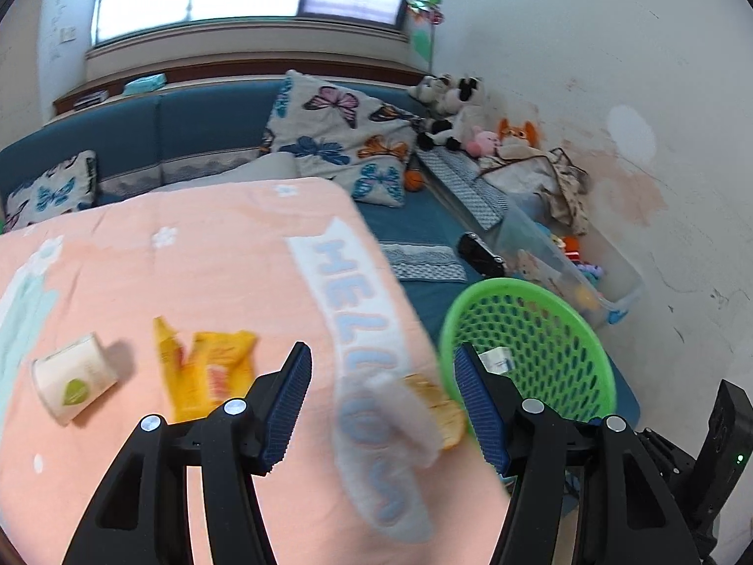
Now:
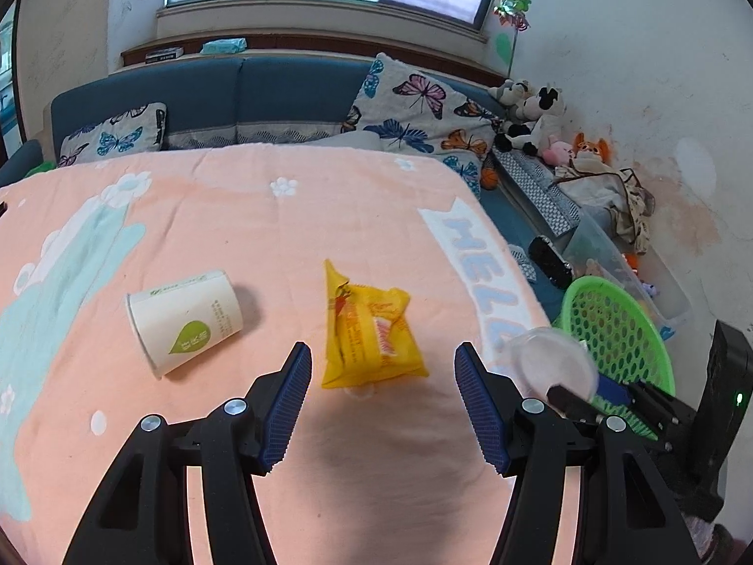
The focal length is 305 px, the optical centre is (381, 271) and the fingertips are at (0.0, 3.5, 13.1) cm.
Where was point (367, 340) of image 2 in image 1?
[200, 387]
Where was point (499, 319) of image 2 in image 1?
[362, 347]
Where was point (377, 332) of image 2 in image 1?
[209, 380]
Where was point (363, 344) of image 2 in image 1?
[196, 391]
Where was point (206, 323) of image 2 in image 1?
[83, 380]
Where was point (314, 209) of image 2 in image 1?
[185, 256]
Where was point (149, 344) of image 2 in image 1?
[49, 399]
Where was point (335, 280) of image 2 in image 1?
[159, 336]
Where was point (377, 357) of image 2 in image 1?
[206, 403]
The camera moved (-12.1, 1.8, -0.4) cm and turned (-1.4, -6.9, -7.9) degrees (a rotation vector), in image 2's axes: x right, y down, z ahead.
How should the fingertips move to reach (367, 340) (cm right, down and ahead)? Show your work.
In image 1: (200, 387)
Lens distortion: too large to triangulate
Estimated depth ≈ 22.5 cm
Right of the camera = (x - centre x) × depth / focal length = (367 - 381) × 22.5 / 305 = -1.0 cm
Down from the camera = (y - centre y) × depth / focal length = (340 - 271) × 22.5 / 305 = 5.1 cm
Offset = (right, down, depth) - fingertips = (-1.0, 5.1, 22.5) - (0.0, 3.5, 13.1) = (-1.0, 1.6, 9.4) cm
Would the fingertips close on that exact spot? no
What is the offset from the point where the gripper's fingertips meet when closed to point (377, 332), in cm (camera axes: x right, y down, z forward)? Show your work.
In image 1: (209, 380)
Lens distortion: too large to triangulate
Estimated depth ≈ 23.0 cm
Right of the camera = (x - centre x) × depth / focal length = (377 - 381) × 23.0 / 305 = -0.3 cm
Down from the camera = (y - centre y) × depth / focal length = (332 - 271) × 23.0 / 305 = 4.6 cm
Offset = (right, down, depth) - fingertips = (-0.3, 4.6, 23.0) - (0.0, 3.5, 13.1) = (-0.3, 1.1, 9.9) cm
Would the fingertips close on that exact spot? no
